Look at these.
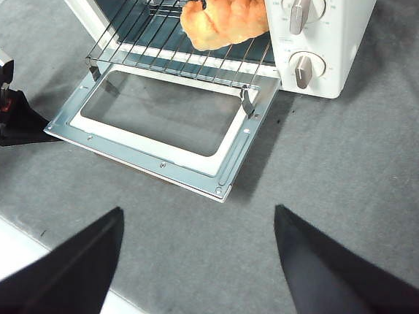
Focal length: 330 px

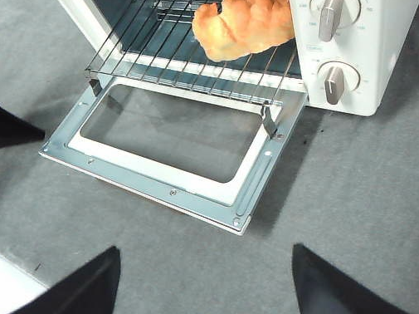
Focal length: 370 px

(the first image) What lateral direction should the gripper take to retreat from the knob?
left
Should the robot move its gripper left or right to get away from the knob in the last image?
left
